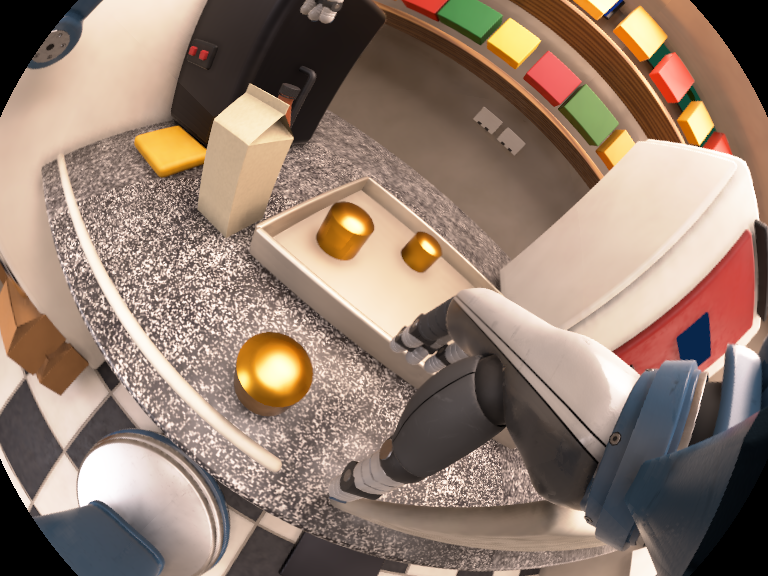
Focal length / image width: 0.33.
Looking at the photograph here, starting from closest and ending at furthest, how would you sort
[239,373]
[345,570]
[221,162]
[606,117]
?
1. [239,373]
2. [221,162]
3. [345,570]
4. [606,117]

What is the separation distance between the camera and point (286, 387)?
0.210 meters

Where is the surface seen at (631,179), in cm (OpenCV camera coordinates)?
(68.2, -29.9, 41.0)

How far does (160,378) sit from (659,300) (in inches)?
31.95

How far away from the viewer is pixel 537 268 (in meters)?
0.653

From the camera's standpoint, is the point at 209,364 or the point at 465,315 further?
the point at 209,364

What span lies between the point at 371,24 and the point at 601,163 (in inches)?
66.90

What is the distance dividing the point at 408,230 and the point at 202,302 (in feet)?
1.722

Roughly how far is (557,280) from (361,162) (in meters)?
0.732

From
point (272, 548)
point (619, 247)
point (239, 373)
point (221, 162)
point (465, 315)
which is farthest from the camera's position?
point (272, 548)

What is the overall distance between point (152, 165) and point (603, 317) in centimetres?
92.7

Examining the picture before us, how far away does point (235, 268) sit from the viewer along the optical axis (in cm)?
32.8

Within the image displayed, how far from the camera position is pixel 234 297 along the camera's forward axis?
0.303 metres

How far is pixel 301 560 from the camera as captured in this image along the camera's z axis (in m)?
0.580

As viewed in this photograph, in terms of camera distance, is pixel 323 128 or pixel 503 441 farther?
pixel 323 128

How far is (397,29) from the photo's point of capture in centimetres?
103.7

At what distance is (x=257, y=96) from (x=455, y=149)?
5.191 feet

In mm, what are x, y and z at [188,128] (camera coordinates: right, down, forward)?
(-474, -387, 396)

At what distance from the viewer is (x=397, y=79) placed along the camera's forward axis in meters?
1.340

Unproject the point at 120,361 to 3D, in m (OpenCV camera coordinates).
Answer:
(-0.293, 0.082, 0.163)

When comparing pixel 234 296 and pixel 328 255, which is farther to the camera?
pixel 328 255

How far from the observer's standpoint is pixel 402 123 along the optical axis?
152.0 centimetres

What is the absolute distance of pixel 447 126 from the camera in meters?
1.433
